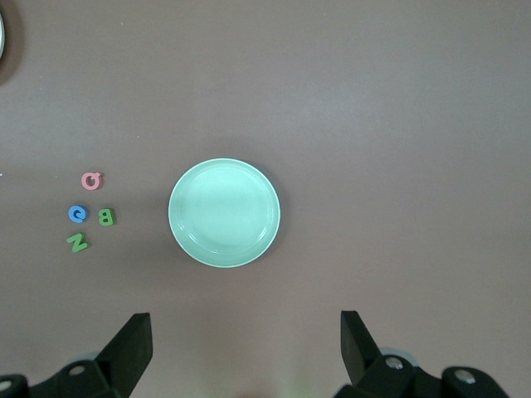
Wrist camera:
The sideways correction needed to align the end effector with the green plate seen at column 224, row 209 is 6.4 cm left.
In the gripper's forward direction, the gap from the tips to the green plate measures 42.9 cm.
